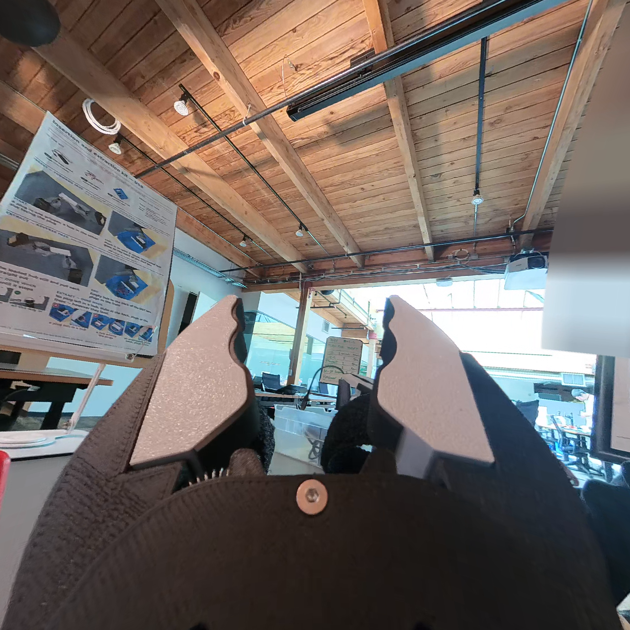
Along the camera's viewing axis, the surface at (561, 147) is 230.9 cm out.
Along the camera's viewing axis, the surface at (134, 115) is 270.0 cm out.
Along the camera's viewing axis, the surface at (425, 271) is 452.1 cm out.
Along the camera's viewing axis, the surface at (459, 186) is 321.1 cm out.
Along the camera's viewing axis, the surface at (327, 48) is 209.2 cm out.
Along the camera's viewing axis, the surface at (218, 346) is 9.1 cm out.
